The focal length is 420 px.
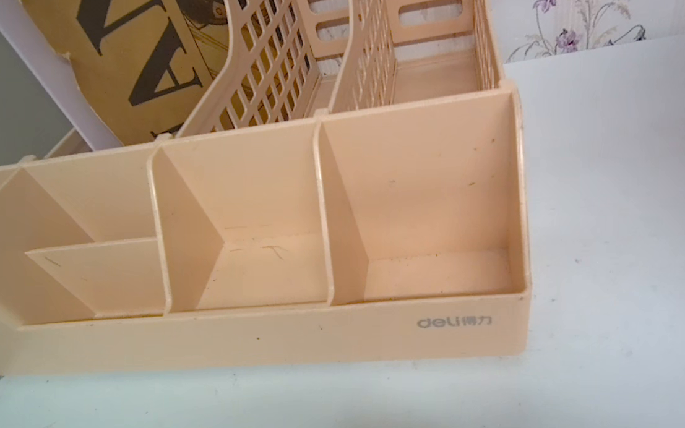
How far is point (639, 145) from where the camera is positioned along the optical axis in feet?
0.847

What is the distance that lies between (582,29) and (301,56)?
26.4 centimetres

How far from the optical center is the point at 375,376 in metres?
0.196

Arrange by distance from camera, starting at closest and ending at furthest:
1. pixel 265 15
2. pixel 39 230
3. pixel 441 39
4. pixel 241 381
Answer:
pixel 241 381
pixel 39 230
pixel 265 15
pixel 441 39

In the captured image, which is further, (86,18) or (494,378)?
(86,18)

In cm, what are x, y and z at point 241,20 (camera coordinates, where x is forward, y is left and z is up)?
(30.7, 6.5, 11.9)

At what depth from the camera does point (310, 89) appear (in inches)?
16.50

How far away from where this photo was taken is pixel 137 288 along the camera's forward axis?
0.234 meters

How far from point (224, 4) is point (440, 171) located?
0.679 feet

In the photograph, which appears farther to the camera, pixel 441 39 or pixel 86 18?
pixel 441 39

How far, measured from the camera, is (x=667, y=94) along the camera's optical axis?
11.34 inches

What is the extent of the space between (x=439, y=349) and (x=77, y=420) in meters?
0.197

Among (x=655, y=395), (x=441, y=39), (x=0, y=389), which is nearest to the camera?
(x=655, y=395)

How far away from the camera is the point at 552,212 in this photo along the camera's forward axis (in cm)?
23.8

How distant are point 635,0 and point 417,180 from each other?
32.7cm

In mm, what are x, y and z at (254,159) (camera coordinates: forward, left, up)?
(207, 40, 23)

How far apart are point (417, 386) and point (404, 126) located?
0.111m

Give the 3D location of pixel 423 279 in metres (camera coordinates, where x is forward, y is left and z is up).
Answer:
(0.222, -0.045, -0.034)

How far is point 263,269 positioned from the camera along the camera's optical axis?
228mm

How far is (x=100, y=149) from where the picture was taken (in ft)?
0.740

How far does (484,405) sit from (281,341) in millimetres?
96

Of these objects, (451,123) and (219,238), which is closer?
(451,123)

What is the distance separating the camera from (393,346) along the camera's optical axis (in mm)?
183
